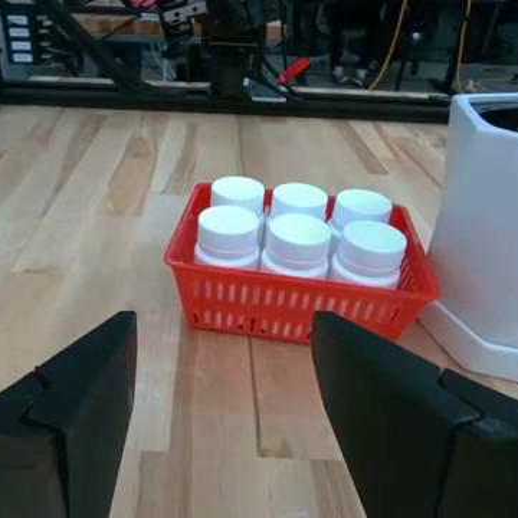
Distance, please: fingertips to the basket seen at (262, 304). (in mm) Reply in plain English.
Answer:
Estimated at 166 mm.
